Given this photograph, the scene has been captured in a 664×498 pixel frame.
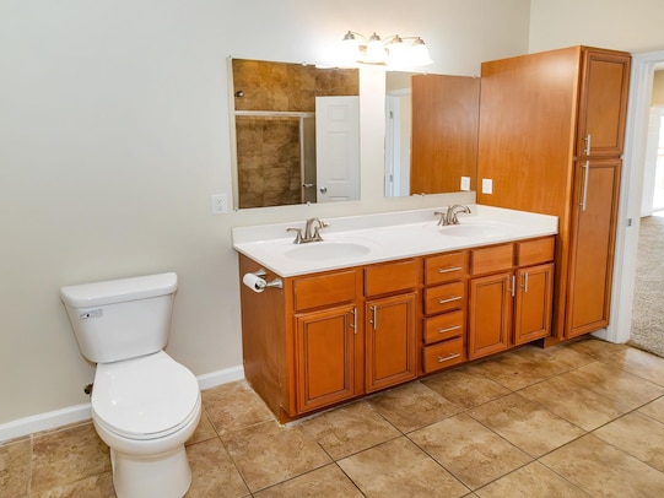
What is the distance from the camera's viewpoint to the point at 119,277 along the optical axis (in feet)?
8.41

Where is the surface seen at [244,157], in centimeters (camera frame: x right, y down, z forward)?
(-48, -50, 279)

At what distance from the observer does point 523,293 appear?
3.17 metres

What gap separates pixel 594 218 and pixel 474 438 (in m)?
1.72

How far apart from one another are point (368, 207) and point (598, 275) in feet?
5.32

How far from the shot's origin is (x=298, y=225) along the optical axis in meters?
3.00

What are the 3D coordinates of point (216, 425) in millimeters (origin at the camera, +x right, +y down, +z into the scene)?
(-588, 897, 2575)

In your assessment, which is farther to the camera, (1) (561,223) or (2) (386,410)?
(1) (561,223)

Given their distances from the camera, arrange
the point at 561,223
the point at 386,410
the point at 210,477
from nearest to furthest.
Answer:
the point at 210,477, the point at 386,410, the point at 561,223

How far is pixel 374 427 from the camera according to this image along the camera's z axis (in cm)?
253

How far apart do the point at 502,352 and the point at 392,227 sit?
1110mm

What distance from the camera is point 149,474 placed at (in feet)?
6.48

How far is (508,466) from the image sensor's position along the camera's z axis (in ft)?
7.26

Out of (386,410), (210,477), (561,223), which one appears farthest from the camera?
(561,223)

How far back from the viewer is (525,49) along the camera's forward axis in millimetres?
3768

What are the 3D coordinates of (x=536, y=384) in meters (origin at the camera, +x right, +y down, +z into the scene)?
(1.20, 0.79, 2.95)

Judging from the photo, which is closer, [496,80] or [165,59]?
[165,59]

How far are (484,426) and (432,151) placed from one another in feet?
5.97

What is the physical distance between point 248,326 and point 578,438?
1.78 meters

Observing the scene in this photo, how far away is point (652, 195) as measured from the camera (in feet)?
30.6

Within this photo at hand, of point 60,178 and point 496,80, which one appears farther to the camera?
point 496,80

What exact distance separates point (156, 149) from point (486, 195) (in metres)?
2.28

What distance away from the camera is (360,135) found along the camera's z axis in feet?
10.4
